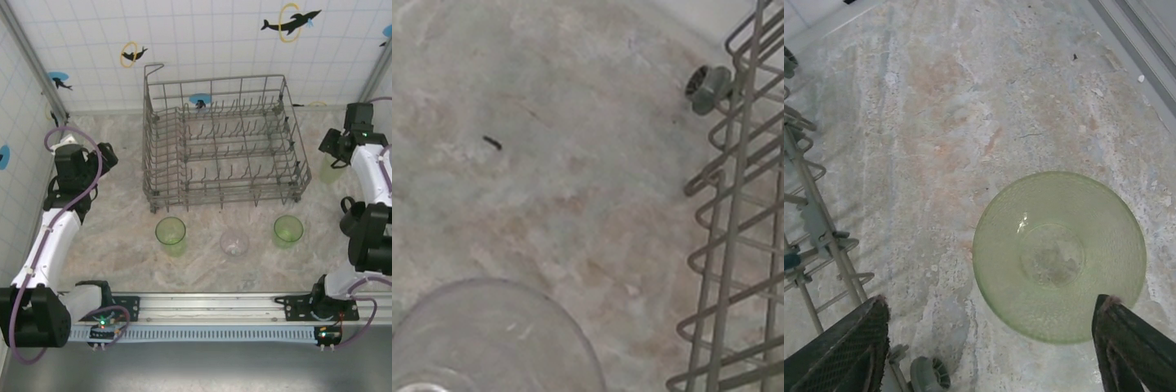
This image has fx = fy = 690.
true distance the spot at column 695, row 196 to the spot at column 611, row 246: 7.9 cm
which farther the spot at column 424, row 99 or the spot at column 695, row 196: the spot at column 695, row 196
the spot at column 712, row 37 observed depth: 55.5 cm
